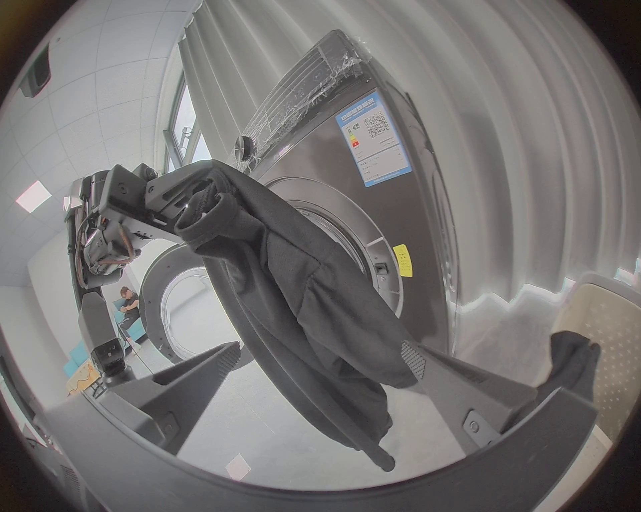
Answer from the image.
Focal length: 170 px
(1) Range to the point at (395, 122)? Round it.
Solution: ~17 centimeters
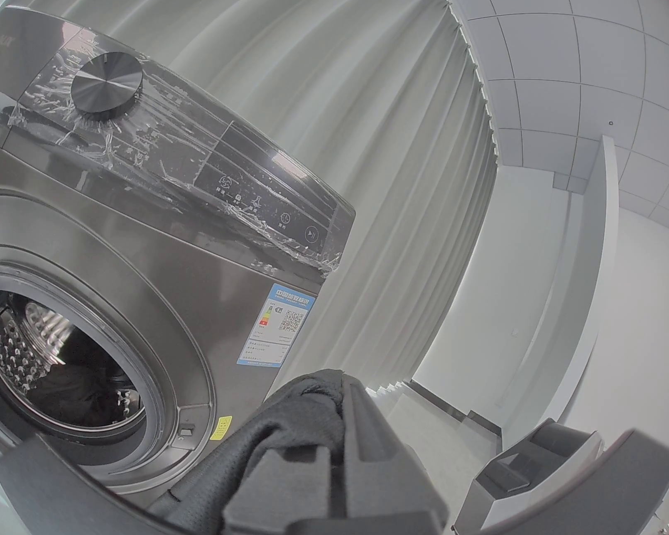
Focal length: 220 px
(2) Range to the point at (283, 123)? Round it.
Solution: ~60 centimeters
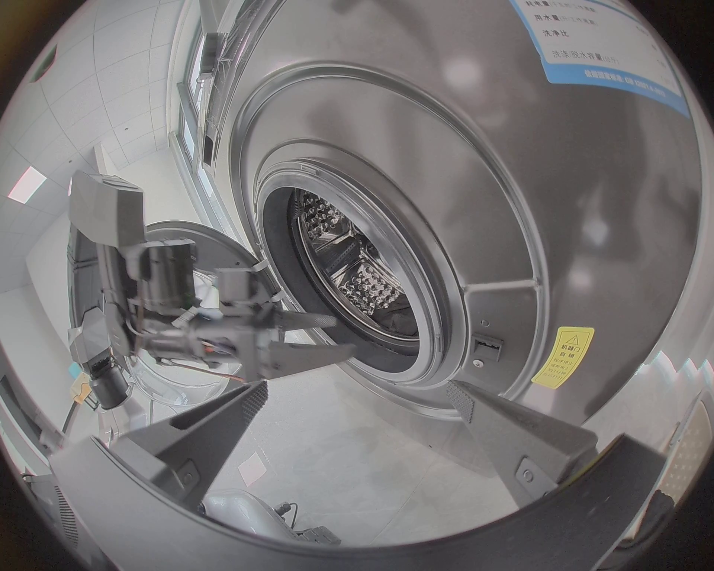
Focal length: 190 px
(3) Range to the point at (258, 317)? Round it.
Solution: ~17 centimeters
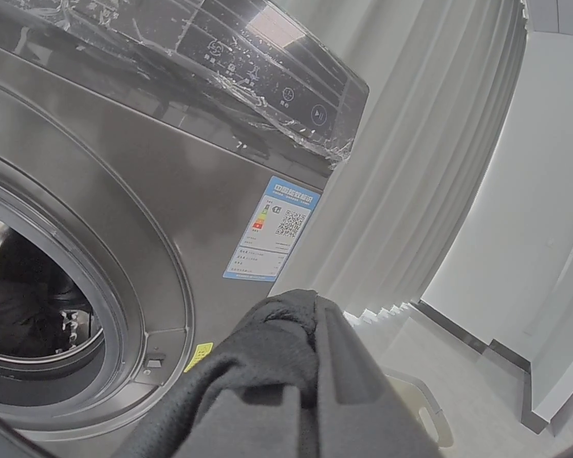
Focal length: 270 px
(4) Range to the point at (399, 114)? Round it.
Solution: ~91 centimeters
